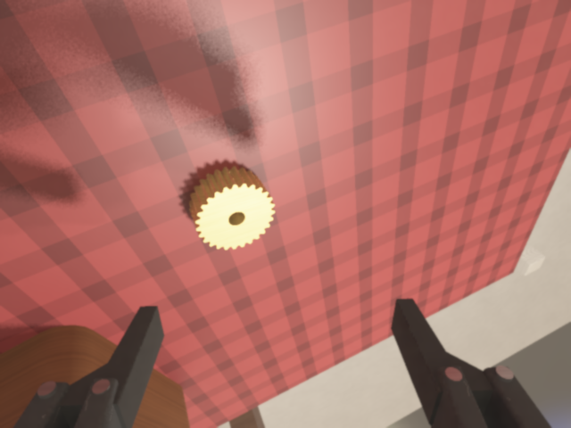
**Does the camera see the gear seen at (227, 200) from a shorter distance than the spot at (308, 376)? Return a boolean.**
true

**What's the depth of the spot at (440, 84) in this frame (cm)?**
21.8

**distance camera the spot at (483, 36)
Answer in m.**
0.208

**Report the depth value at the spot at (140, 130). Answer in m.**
0.163

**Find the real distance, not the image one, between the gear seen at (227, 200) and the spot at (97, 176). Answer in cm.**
6.2

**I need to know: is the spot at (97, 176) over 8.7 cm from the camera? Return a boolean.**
true

